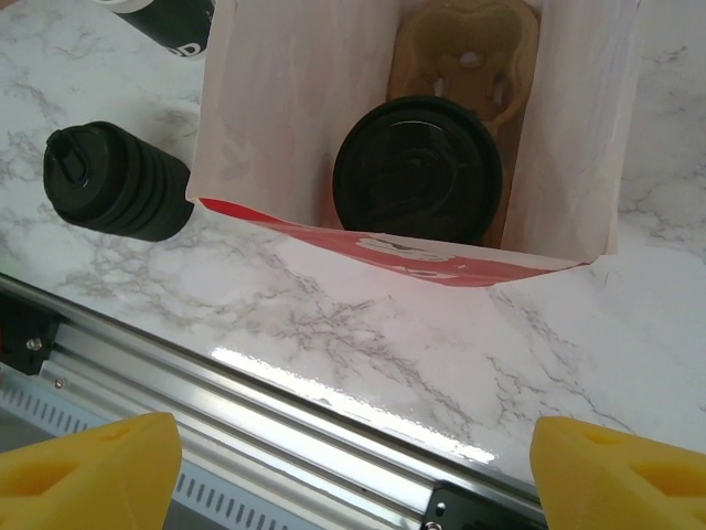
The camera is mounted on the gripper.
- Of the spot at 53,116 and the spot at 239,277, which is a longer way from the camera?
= spot at 53,116
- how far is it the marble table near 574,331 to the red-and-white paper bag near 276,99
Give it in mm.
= 287
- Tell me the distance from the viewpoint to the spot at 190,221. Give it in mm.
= 425
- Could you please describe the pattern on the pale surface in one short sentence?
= It is white with irregular grey veins, like marble.
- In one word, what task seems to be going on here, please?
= Packing
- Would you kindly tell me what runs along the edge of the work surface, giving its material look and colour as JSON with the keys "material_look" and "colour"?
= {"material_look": "metal", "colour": "silver"}
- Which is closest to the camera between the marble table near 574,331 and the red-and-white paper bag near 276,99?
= red-and-white paper bag
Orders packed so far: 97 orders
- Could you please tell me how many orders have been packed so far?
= 97 orders
